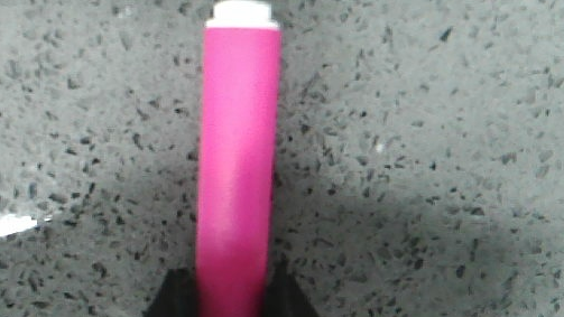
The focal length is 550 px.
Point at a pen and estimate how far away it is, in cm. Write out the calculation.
Location: (237, 225)
Opposite edges: (197, 222), (269, 225)
Apparent size = sqrt((269 - 197)^2 + (225 - 222)^2) = 72 px
Actual size ≈ 1.4 cm
Depth = focal length * actual size / apparent size = 550 * 1.4 / 72 = 10.7 cm
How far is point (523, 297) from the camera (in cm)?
13.6
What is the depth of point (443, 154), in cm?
13.0
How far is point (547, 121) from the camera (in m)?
0.131
